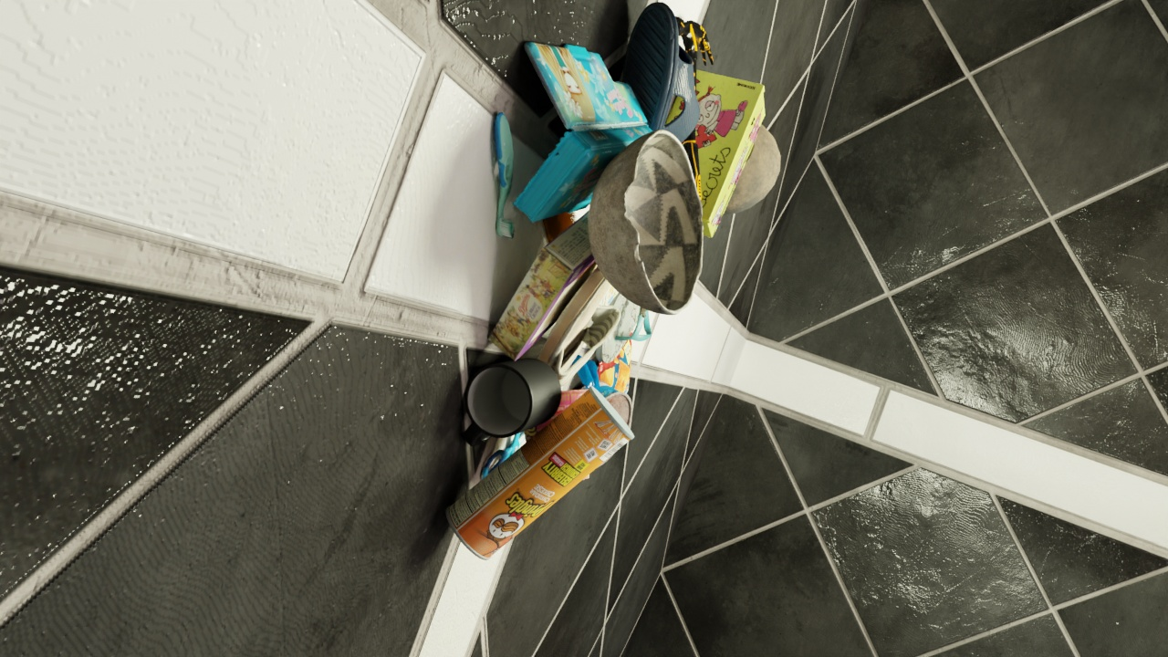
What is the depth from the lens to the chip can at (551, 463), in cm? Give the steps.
Edges: (460, 541), (614, 409)
Actual size across the view ~ 22.8 cm
Size in pixels = sqrt((614 - 460)**2 + (541 - 409)**2) = 203 px
Focal length ~ 840 px
Depth = focal length * actual size / size in pixels = 840 * 22.8 / 203 = 94.3 cm
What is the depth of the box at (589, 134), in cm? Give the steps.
Edges: (538, 42), (538, 221)
Actual size across the view ~ 18.2 cm
Size in pixels = 221 - 42 = 179 px
Depth = focal length * actual size / size in pixels = 840 * 18.2 / 179 = 85.4 cm
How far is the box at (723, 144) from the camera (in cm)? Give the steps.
Edges: (721, 74), (709, 238)
Actual size across the view ~ 24.0 cm
Size in pixels = sqrt((721 - 709)**2 + (238 - 74)**2) = 164 px
Depth = focal length * actual size / size in pixels = 840 * 24.0 / 164 = 122.9 cm
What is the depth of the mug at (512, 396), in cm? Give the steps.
Edges: (464, 401), (559, 401)
Actual size across the view ~ 10.5 cm
Size in pixels = 559 - 464 = 95 px
Depth = focal length * actual size / size in pixels = 840 * 10.5 / 95 = 92.8 cm
